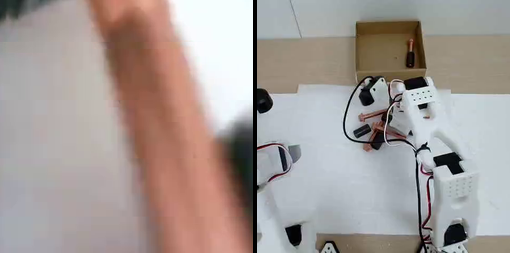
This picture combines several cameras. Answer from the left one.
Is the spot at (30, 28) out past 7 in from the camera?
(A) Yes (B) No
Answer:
(B)
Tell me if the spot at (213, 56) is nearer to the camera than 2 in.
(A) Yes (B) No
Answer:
(B)
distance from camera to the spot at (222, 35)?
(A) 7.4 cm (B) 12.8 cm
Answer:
(B)
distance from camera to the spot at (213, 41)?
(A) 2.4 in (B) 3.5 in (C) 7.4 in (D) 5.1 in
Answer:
(D)
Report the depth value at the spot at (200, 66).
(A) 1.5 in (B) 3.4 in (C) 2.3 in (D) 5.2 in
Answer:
(D)
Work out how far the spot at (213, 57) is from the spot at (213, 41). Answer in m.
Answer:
0.005 m
